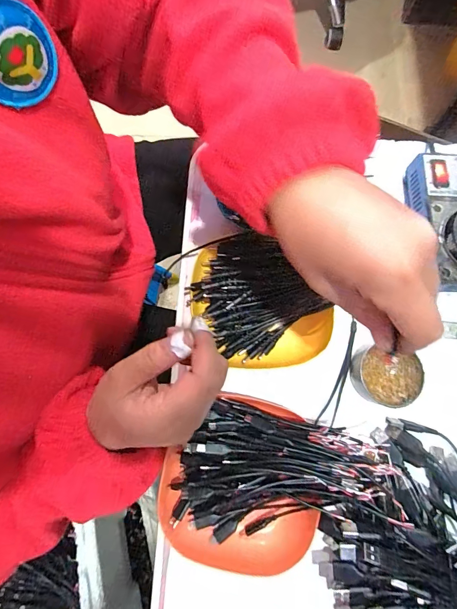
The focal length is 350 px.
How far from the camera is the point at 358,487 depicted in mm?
304

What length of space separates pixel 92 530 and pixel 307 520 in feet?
1.067

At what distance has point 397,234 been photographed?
0.557ft

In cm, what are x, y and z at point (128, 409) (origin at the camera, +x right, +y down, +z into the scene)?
(-6.6, 6.8, 23.6)

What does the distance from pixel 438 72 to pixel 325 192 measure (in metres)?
1.273

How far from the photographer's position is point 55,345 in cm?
26.3

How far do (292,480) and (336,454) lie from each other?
0.150 feet

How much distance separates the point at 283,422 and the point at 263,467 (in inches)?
1.63

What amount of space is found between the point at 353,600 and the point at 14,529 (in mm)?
287

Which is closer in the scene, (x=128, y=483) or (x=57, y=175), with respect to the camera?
(x=57, y=175)

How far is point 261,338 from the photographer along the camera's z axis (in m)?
0.362

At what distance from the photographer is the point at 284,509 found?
1.076ft

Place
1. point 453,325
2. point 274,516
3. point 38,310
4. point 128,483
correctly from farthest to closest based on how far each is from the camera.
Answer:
point 453,325 → point 274,516 → point 128,483 → point 38,310

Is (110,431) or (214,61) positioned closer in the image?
(214,61)

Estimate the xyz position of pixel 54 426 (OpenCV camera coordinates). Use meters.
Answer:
(-0.129, 0.089, 0.267)

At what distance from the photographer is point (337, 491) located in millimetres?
309

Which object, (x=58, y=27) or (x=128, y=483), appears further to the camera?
(x=128, y=483)

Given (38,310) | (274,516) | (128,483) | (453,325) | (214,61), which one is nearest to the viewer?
(214,61)

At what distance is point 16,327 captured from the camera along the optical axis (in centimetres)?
23.0

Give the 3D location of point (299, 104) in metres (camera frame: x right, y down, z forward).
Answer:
(0.037, -0.104, 0.177)

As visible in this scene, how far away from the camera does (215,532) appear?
12.82 inches

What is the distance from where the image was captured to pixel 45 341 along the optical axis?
0.831 ft

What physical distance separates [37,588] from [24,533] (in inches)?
13.94
